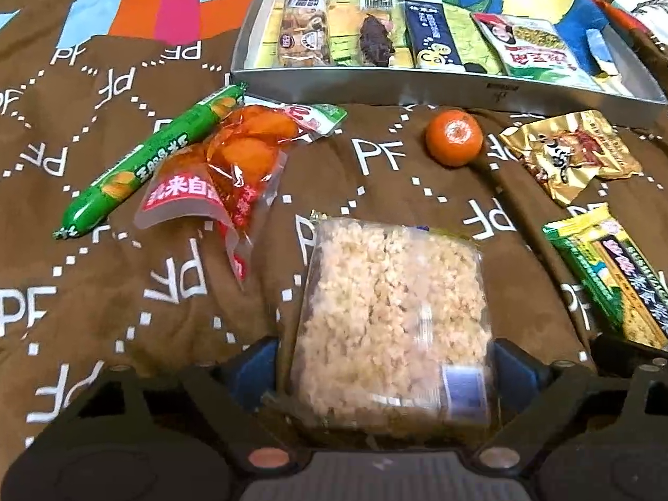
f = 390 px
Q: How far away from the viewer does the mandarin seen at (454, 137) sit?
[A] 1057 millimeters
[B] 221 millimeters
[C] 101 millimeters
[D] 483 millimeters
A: [B] 221 millimeters
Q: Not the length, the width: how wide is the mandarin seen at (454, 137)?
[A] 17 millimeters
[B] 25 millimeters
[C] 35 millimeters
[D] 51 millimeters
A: [C] 35 millimeters
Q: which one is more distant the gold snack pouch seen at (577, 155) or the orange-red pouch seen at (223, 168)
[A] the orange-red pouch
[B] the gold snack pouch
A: [B] the gold snack pouch
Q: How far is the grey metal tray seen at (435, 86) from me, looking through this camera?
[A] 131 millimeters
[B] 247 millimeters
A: [B] 247 millimeters
